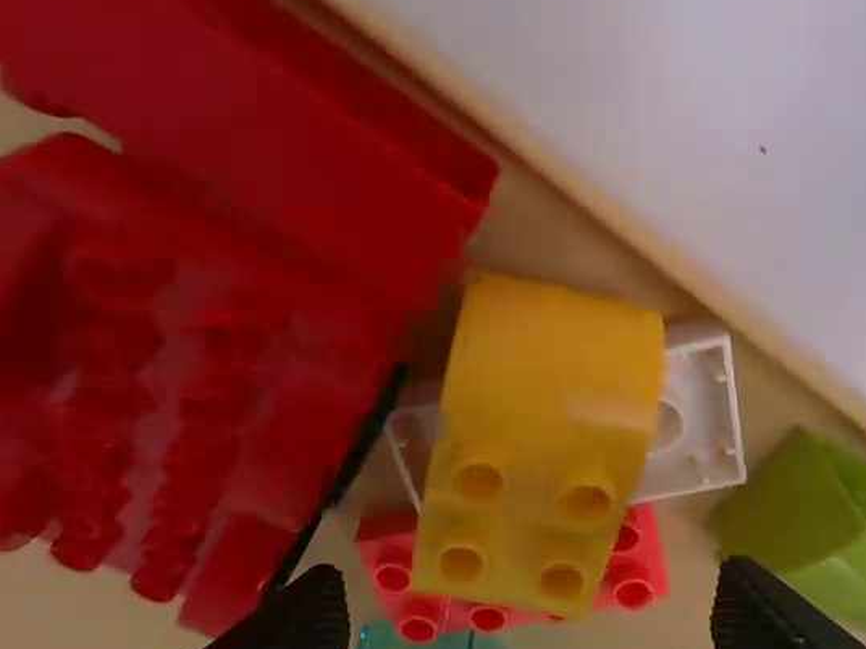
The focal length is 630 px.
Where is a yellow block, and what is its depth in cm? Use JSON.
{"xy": [550, 402], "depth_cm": 9.1}
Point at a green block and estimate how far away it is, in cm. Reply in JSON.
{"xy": [826, 522], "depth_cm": 10.9}
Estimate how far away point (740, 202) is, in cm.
11.2
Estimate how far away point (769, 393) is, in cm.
12.5
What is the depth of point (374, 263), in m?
0.08
